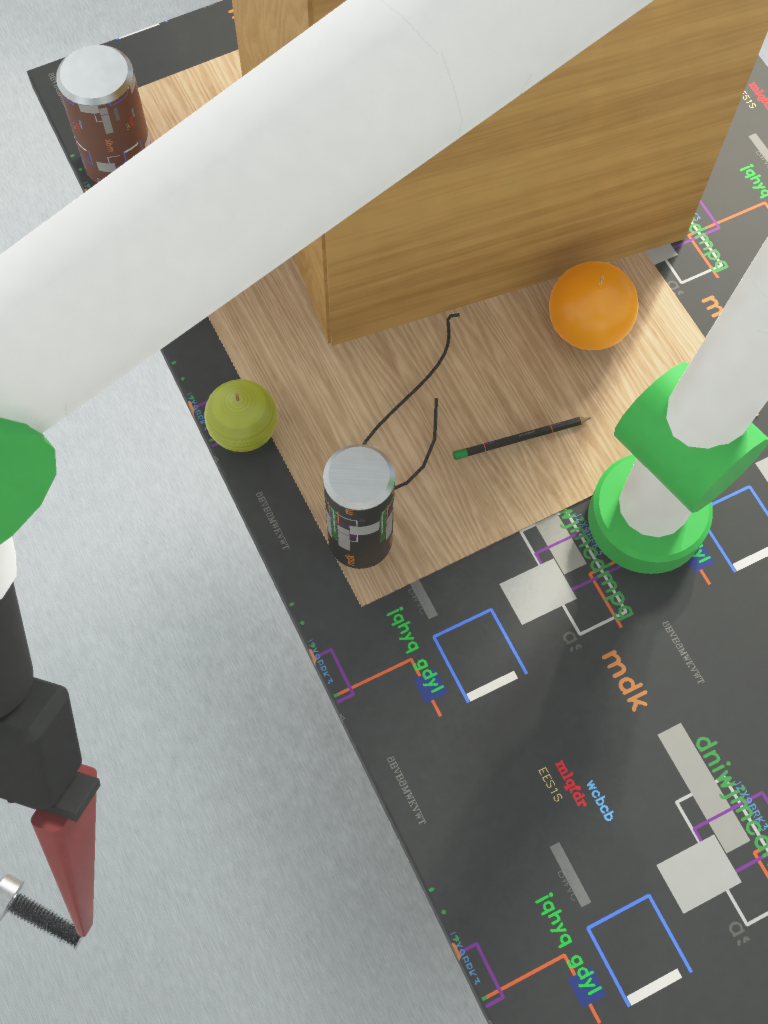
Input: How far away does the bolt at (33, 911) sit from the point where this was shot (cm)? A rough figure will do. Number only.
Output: 64
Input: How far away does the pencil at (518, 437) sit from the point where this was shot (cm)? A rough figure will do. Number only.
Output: 107
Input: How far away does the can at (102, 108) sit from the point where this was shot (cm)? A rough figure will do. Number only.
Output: 106
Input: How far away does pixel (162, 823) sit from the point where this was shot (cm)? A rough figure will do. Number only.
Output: 174
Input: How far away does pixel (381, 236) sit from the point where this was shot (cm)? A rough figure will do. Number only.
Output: 98
